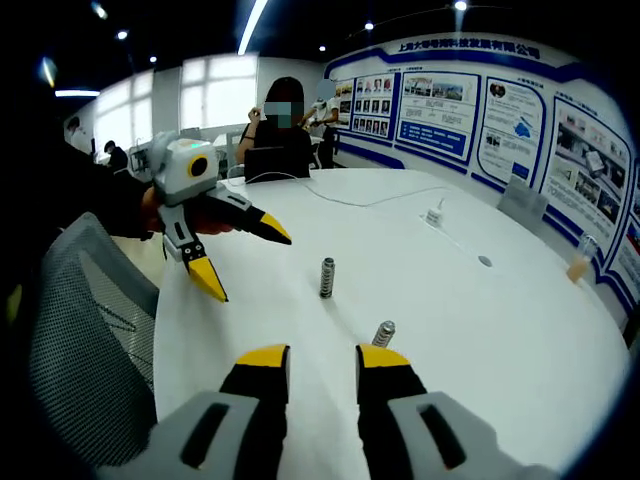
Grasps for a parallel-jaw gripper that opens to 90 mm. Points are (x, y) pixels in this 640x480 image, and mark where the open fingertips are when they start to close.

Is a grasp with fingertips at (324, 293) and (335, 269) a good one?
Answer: Yes

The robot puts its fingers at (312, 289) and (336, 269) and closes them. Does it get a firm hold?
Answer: Yes

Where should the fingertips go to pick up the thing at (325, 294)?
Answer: [[308, 272], [348, 286]]

